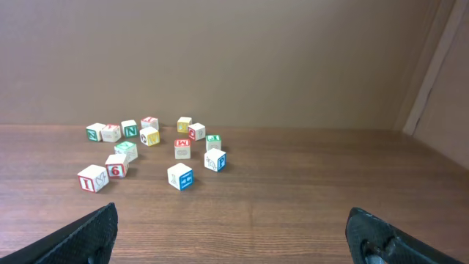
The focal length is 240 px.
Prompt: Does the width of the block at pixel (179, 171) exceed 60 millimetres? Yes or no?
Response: no

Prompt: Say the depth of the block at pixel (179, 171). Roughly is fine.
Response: roughly 0.39 metres

